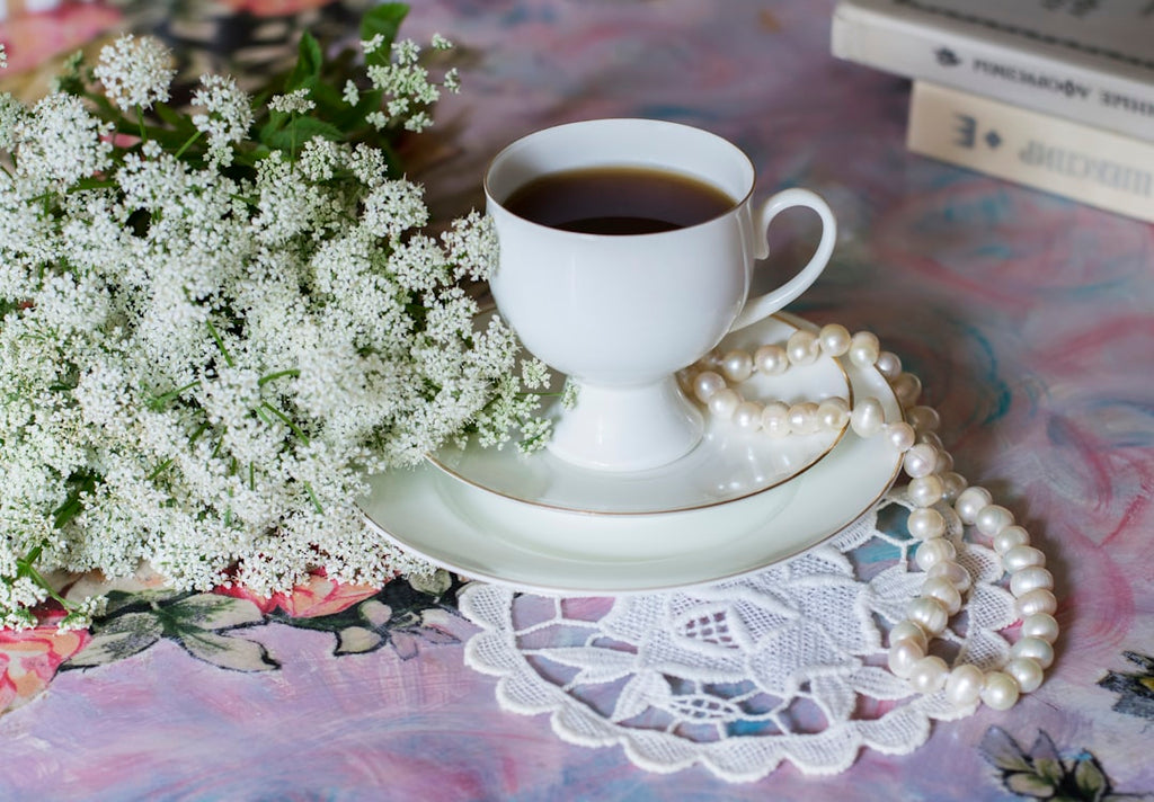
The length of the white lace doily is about 6.4 inches.
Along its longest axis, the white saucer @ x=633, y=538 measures 6.2 inches.
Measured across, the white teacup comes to 3.7 inches.
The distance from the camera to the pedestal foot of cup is 24.0 inches.
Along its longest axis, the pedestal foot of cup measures 2.0 inches.
